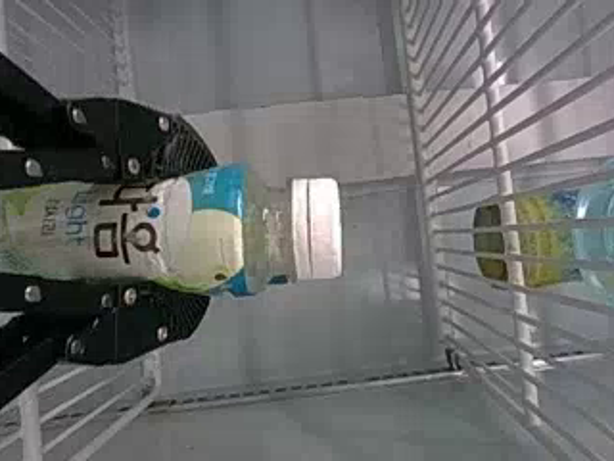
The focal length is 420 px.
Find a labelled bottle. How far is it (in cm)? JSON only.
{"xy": [206, 233], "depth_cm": 14.0}
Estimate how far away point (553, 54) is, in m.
0.438
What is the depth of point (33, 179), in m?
0.105
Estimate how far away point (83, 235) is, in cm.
14.0
